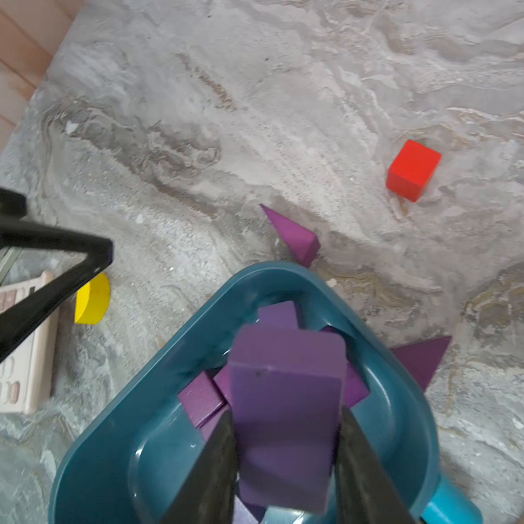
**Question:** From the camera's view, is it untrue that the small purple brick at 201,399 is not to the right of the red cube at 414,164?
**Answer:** no

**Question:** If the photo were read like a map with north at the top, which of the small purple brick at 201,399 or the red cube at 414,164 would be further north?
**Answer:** the red cube

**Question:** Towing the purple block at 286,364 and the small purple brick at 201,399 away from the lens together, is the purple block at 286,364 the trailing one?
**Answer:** yes

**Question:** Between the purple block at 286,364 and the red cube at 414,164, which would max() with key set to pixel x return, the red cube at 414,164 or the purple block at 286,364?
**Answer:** the red cube

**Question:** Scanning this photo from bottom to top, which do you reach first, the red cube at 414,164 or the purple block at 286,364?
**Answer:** the purple block

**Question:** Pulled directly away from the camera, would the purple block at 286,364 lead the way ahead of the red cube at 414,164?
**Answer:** no

